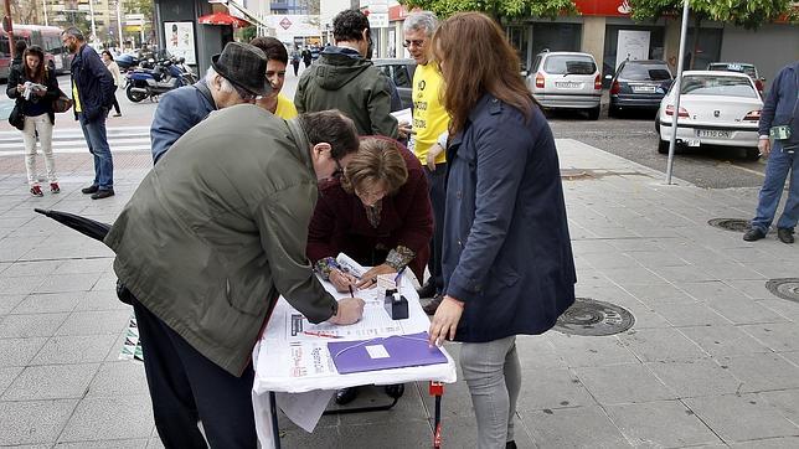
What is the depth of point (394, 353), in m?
2.244
